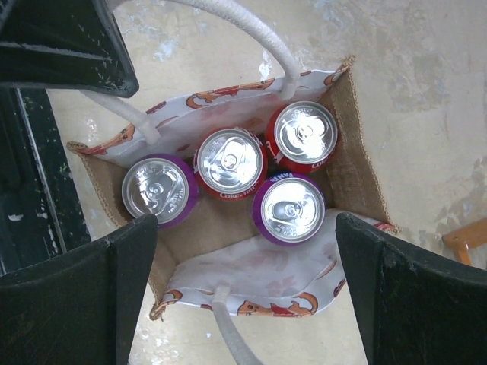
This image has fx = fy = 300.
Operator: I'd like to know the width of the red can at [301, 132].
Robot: Around 0.060 meters
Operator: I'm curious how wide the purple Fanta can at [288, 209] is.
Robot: Around 0.061 meters
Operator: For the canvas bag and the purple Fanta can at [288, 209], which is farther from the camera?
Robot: The canvas bag
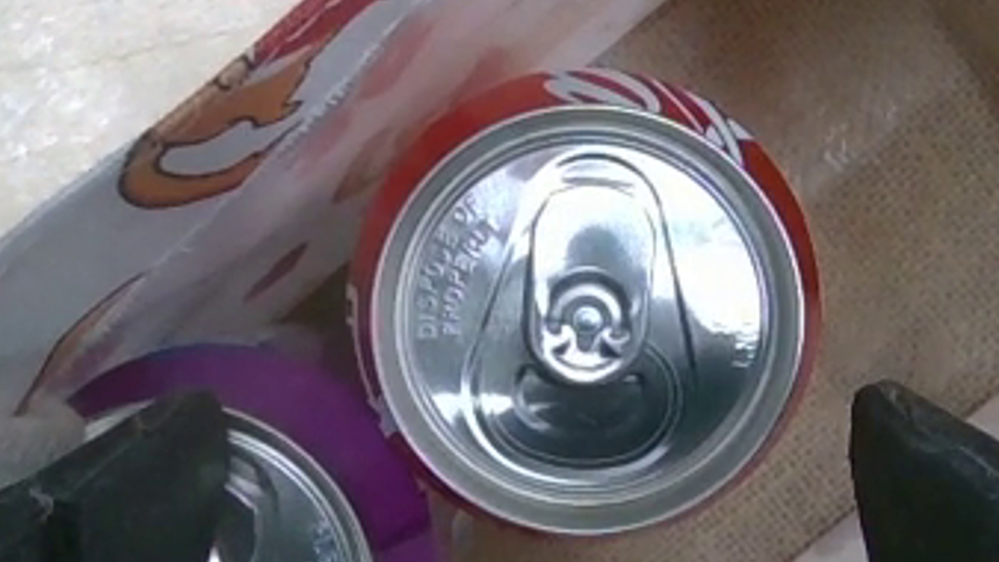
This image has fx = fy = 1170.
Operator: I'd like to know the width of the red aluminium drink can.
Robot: Around 0.059 meters
